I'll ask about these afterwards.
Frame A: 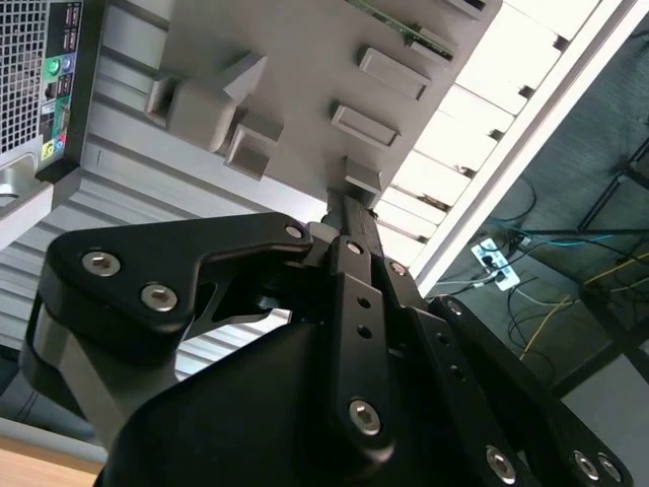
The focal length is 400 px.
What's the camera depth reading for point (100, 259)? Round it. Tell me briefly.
Along the camera's viewing axis, point (100, 259) is 8 cm out.
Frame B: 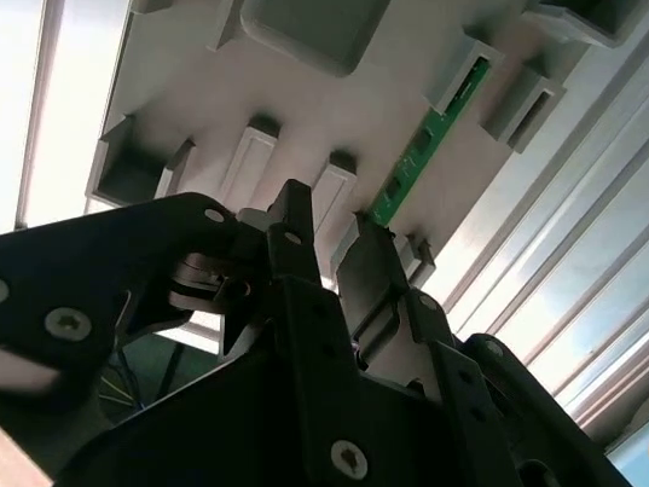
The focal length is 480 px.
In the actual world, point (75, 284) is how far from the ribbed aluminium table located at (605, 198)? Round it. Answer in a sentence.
The real-world distance between point (75, 284) and the ribbed aluminium table located at (605, 198) is approximately 30 cm.
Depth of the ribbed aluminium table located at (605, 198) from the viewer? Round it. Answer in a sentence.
Relative to the camera, the ribbed aluminium table located at (605, 198) sits at a depth of 29 cm.
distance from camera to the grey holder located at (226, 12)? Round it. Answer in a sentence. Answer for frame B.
The z-distance from the camera to the grey holder located at (226, 12) is 20 cm.
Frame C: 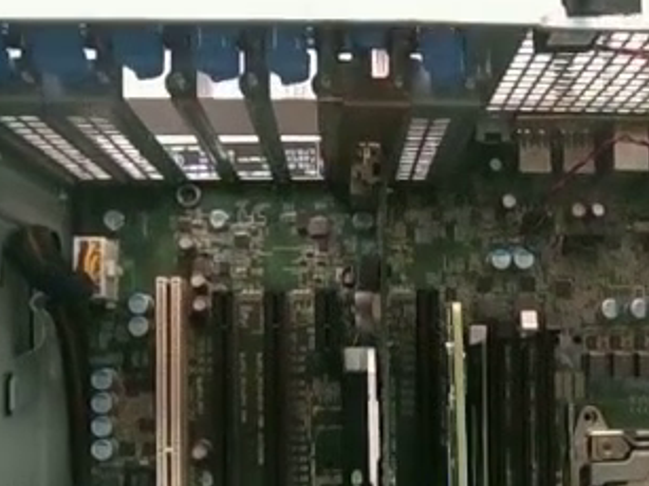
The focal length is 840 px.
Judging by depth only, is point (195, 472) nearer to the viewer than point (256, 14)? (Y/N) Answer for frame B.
Y
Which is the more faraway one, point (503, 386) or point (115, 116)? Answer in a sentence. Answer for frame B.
Seen from the camera, of point (503, 386) and point (115, 116) the further one is point (115, 116).
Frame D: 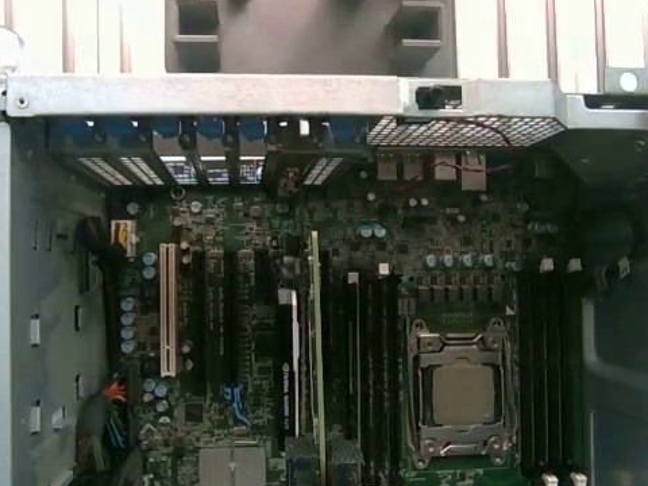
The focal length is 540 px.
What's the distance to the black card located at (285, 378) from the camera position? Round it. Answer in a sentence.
The range from the camera to the black card located at (285, 378) is 29 cm.
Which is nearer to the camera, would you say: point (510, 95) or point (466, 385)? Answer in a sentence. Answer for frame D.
Out of point (510, 95) and point (466, 385), closest to the camera is point (510, 95).
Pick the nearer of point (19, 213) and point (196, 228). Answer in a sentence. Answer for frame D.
The nearer to the camera, of point (19, 213) and point (196, 228), is point (19, 213).
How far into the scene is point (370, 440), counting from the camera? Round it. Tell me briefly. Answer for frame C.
The z-distance from the camera to point (370, 440) is 27 cm.
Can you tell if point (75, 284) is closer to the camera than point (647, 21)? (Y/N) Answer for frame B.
Y
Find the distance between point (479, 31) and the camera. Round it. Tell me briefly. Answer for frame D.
The distance from the camera to point (479, 31) is 41 cm.
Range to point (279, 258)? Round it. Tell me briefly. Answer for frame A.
In camera coordinates, point (279, 258) has a depth of 11 cm.
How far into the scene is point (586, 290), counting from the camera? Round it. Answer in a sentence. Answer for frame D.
Relative to the camera, point (586, 290) sits at a depth of 39 cm.
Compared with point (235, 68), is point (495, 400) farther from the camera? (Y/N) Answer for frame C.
Y
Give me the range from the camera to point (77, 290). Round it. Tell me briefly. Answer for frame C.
From the lens, point (77, 290) is about 30 cm away.
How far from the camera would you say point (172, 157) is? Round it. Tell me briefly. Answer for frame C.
The depth at point (172, 157) is 31 cm.
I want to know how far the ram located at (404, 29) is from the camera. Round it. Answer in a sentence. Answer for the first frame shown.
Relative to the camera, the ram located at (404, 29) sits at a depth of 29 cm.
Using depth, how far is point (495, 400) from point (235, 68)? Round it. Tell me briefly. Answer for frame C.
As the crow flies, point (495, 400) to point (235, 68) is 17 cm.
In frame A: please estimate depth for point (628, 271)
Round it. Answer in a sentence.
From where the picture was taken, point (628, 271) is about 132 cm away.
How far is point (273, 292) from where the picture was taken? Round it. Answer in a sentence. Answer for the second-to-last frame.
The estimated depth of point (273, 292) from the camera is 34 cm.
